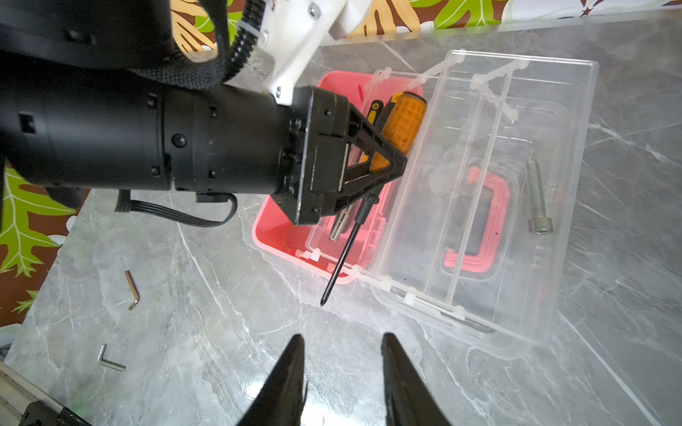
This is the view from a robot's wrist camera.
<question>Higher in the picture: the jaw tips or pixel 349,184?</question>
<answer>pixel 349,184</answer>
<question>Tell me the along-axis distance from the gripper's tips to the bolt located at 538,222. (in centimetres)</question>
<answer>10.4 cm</answer>
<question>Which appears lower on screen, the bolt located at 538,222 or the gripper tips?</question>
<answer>the gripper tips</answer>
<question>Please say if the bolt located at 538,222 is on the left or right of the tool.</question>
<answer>right</answer>
